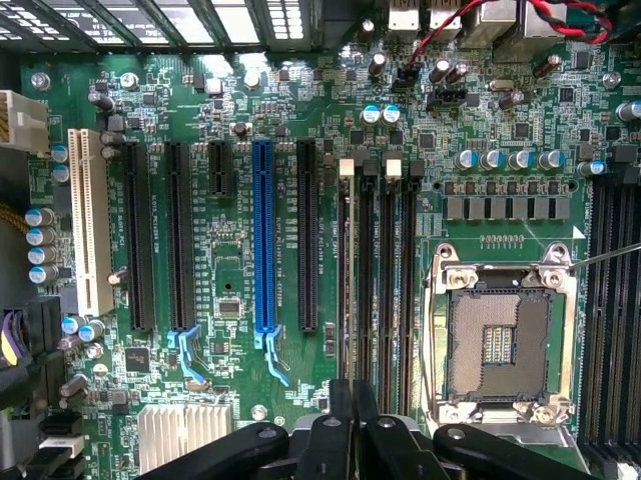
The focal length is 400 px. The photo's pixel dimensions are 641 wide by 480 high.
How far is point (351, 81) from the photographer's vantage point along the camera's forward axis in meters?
0.186

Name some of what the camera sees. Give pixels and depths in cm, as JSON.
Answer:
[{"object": "open CPU socket", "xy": [501, 339], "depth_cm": 19.6}]

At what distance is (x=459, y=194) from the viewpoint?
0.191 m

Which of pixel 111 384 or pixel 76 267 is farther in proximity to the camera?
pixel 111 384

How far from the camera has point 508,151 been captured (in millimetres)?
189

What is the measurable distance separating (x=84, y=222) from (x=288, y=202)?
9.4cm

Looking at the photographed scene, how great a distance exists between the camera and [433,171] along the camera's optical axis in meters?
0.190

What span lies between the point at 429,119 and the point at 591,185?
0.086 meters

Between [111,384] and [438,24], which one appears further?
[111,384]

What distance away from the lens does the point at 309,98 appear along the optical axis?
0.187m

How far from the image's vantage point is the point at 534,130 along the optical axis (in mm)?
188

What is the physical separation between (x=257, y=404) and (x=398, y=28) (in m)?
0.190

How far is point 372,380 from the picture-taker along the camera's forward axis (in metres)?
0.198

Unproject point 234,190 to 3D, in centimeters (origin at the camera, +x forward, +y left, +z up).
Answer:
(19.1, 4.1, 2.6)

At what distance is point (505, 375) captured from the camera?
0.649 feet

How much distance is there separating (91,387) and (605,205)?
27.3cm

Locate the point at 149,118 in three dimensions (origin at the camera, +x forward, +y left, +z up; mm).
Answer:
(188, 82, 61)
